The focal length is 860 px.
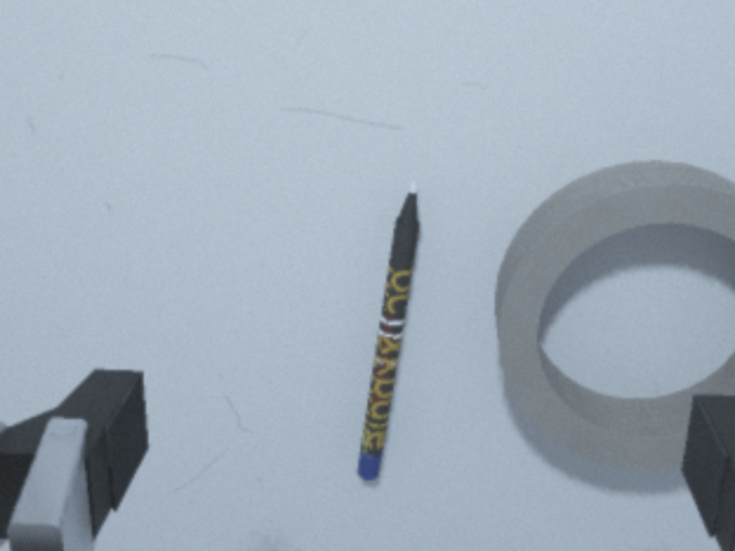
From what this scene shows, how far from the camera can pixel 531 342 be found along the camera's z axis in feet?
0.902

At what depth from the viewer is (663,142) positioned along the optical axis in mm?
268

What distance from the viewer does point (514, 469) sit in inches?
12.77

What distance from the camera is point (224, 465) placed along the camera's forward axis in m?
0.334

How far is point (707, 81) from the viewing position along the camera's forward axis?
0.849 ft

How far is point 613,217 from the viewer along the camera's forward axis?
25.5 cm

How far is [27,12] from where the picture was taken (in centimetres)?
27.0

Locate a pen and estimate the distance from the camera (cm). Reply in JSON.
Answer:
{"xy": [389, 337], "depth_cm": 29.7}

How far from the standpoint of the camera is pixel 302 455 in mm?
330
